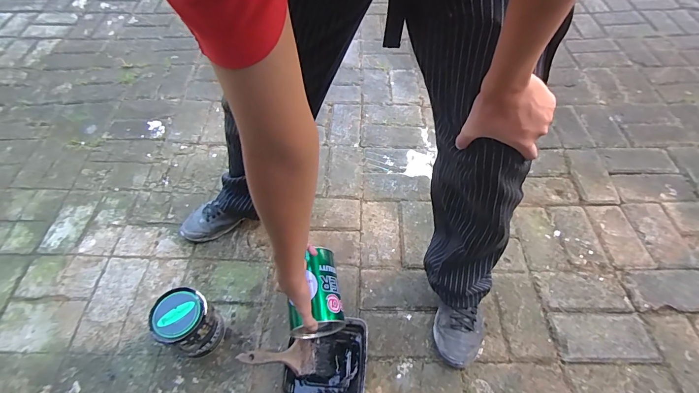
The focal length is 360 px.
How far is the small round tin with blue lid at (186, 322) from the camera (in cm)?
73.8
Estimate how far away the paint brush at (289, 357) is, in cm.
69.1
